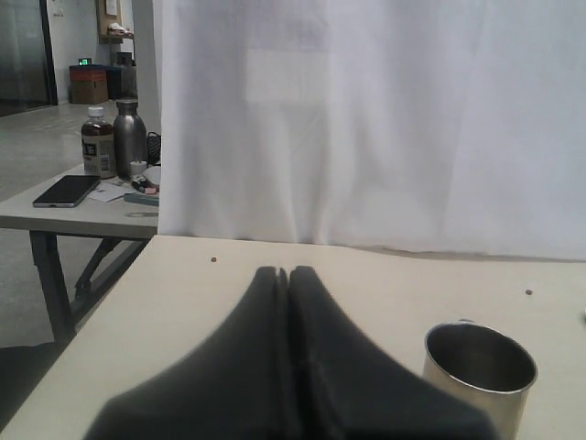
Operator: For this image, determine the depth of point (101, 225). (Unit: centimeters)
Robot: It's about 79cm away.
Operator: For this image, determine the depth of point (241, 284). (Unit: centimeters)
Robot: It's about 59cm away.
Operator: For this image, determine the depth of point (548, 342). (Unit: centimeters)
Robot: It's about 50cm away.
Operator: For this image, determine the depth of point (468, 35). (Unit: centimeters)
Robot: It's about 60cm away.
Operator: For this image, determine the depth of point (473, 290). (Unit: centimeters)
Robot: It's about 60cm away.
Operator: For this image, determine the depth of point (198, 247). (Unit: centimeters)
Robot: It's about 70cm away.
